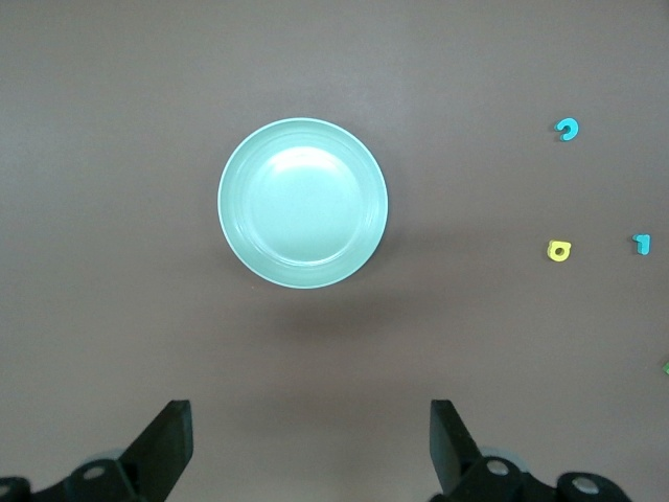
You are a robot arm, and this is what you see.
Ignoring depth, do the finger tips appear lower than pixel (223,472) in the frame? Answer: No
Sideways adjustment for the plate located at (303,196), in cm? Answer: 3.1 cm left
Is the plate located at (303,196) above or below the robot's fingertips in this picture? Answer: Above
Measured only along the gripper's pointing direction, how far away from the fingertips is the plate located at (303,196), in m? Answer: Roughly 0.334 m
